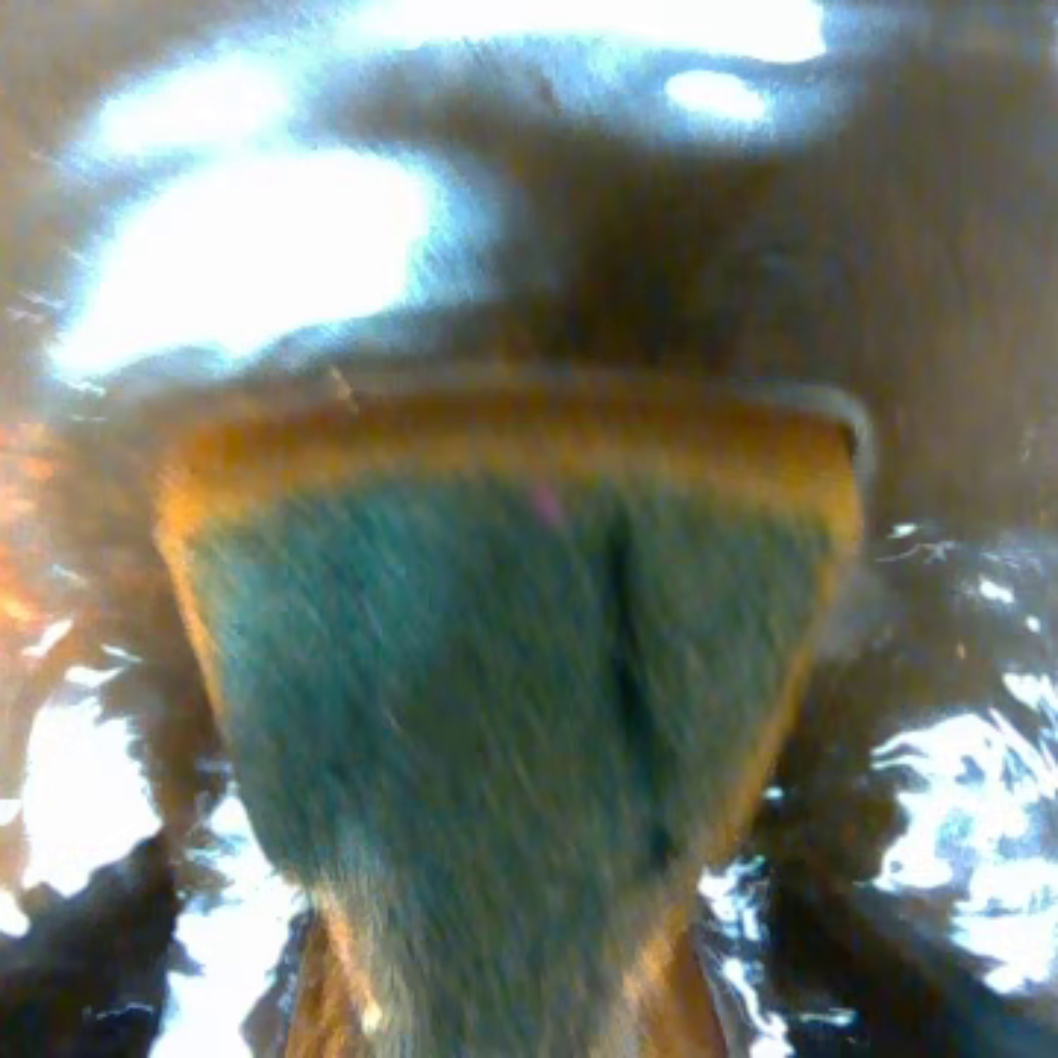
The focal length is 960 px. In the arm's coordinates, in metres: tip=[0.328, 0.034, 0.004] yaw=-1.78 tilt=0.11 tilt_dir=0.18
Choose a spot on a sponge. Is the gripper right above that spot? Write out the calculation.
Sponge: at (506, 692)
Spot straight below the gripper: (465, 875)
Offset right in the picture ≈ 0.004 m
Offset up in the picture ≈ 0.028 m
Picture right, in the arm's axes = (cos(yaw), sin(yaw)) = (cos(-1.78), sin(-1.78)) = (-0.208, -0.978)
Picture up, in the arm's axes = (-sin(yaw), cos(yaw)) = (0.978, -0.208)
Move = offset right × picture right + offset up × picture up = 0.004 × (-0.208, -0.978) + 0.028 × (0.978, -0.208) = (0.027, -0.010) m
New position = tip + move = (0.328, 0.034) + (0.027, -0.010) = (0.355, 0.024) m
Length of the move = √(0.027² + (-0.010)²) = 0.029 m
Lined up (within 0.02 m)? 0.029 ≥ 0.02, so no
